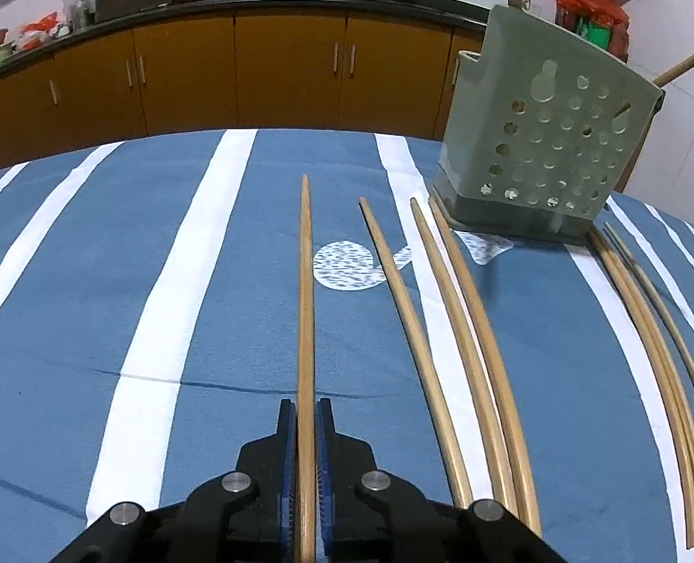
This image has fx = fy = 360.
Operator: Point (x=235, y=94) is further than point (x=224, y=482) by how much?
Robot: about 109.4 centimetres
Operator: Quick one: point (x=453, y=515) nearer the lens than point (x=385, y=103)?
Robot: yes
Operator: Point (x=515, y=518): less than 3 centimetres from camera?
Robot: no
Operator: Tell me the distance from the camera to point (x=290, y=56).
Robot: about 108.7 centimetres
